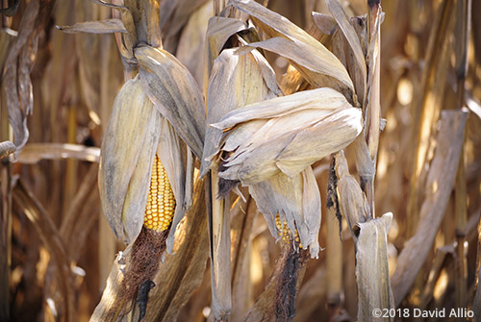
How much is the width of the dried corn husk located at (139, 161)? Use centimetres. Format: JSON
Answer:
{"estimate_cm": 11.5}
Estimate the tan husk located at (287, 134)'s real width, not how big it looks in the image. Use centimetres. Format: JSON
Answer:
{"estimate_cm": 9.3}
How long do you think the tan husk located at (287, 134) is? Use centimetres. Format: JSON
Answer:
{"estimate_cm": 17.5}
